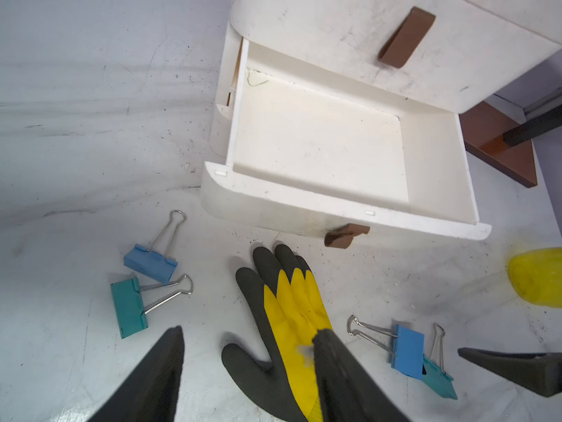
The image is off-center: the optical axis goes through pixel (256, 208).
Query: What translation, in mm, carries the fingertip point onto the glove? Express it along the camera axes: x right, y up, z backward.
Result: [34, -44, -178]
